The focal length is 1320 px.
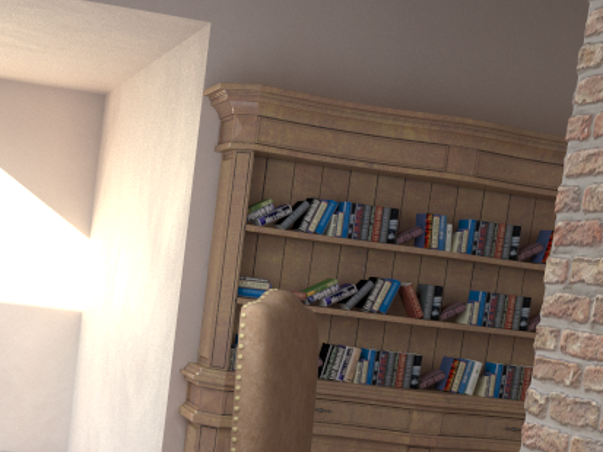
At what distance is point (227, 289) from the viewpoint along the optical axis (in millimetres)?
5209

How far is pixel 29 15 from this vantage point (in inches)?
229

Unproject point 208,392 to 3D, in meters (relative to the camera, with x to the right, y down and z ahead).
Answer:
(-0.37, 0.65, 5.17)

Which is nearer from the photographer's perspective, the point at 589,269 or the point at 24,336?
the point at 589,269

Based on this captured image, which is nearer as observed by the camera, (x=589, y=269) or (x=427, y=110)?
(x=589, y=269)

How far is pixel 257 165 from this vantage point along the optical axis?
5488mm

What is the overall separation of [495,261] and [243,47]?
4.41 ft

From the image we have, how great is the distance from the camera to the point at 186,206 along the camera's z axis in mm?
5522

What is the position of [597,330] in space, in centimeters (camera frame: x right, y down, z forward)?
(63, 23, 285)

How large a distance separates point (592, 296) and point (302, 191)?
2.73m

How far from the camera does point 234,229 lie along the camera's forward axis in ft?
17.1

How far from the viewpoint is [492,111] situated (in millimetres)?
5832

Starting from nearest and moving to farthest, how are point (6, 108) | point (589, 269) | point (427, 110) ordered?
point (589, 269) < point (427, 110) < point (6, 108)

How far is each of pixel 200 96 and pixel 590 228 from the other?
280 centimetres

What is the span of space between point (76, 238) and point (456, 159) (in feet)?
11.4

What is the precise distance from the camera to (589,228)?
2.95 metres

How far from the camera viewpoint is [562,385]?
117 inches

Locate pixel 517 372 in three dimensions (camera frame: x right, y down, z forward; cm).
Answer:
(92, 62, 564)

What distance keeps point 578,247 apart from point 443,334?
9.03 ft

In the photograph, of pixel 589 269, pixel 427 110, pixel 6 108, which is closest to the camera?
pixel 589 269

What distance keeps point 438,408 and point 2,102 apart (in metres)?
3.89

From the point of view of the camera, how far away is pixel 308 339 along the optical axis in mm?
4492
